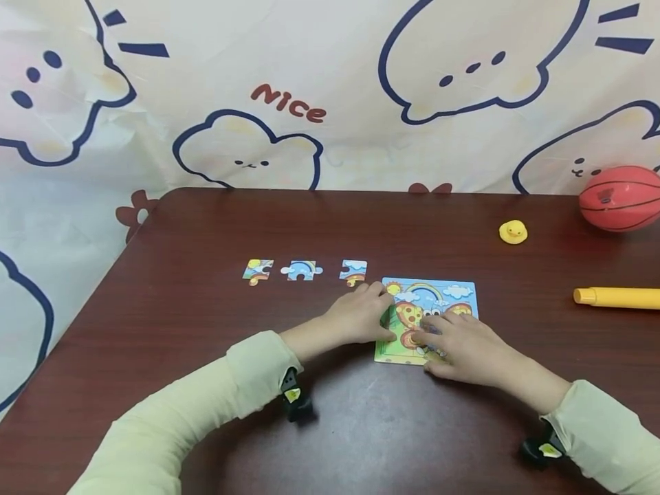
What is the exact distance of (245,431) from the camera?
416 mm

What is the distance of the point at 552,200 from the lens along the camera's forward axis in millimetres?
583

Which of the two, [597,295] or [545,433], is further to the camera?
[597,295]

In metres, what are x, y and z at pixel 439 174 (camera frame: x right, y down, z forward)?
(0.212, -0.157, 0.611)

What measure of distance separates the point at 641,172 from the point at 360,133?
0.463 meters

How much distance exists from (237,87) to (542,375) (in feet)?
1.768

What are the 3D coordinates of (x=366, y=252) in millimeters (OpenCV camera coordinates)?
(64, 10, 570)

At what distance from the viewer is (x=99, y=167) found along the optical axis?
568 millimetres

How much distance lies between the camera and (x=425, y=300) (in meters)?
0.489

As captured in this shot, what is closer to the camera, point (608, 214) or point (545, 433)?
point (545, 433)

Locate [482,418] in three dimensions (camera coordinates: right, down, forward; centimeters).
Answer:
(18.5, 23.2, 37.8)

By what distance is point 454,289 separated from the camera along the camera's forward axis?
0.495m

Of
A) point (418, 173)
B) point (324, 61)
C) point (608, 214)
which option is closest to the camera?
point (324, 61)

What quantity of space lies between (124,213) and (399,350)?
544mm

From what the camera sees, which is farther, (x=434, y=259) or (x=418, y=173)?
(x=418, y=173)

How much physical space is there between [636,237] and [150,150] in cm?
87.8

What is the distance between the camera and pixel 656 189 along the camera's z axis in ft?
1.456

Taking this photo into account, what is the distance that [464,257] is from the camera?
1.760 ft

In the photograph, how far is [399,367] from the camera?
0.434 meters

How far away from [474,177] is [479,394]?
0.420 metres

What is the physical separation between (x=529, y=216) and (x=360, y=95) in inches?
15.18

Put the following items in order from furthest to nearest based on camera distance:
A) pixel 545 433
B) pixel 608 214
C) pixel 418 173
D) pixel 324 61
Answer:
pixel 418 173 → pixel 608 214 → pixel 324 61 → pixel 545 433

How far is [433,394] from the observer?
406 millimetres
